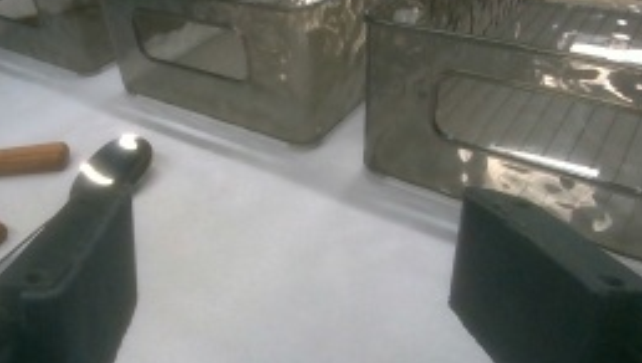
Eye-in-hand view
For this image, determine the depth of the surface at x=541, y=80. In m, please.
0.200
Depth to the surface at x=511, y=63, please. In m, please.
0.201
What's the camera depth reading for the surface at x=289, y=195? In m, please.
0.259
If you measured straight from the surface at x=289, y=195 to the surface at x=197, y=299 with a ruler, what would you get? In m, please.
0.073
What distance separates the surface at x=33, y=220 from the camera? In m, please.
0.246
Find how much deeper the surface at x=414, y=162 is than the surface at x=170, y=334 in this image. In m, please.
0.055
